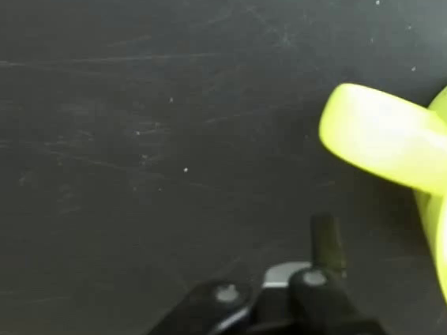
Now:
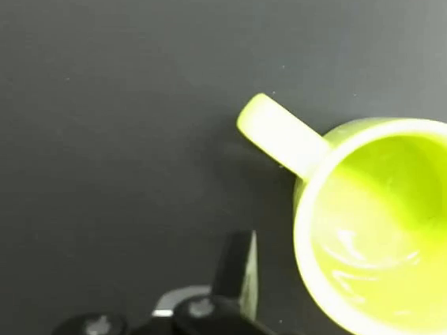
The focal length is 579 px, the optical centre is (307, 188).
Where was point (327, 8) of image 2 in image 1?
out of view
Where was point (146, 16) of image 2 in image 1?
out of view
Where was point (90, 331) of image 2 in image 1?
on the gripper
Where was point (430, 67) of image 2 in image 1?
out of view
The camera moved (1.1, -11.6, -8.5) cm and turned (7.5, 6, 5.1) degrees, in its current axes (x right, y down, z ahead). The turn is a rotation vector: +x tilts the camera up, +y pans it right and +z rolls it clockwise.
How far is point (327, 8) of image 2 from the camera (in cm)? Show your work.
Same point in image 1: out of view, so can't triangulate
Depth ≈ 29.3 cm
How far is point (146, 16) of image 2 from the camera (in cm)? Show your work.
Same point in image 1: out of view, so can't triangulate
Depth ≈ 29.1 cm
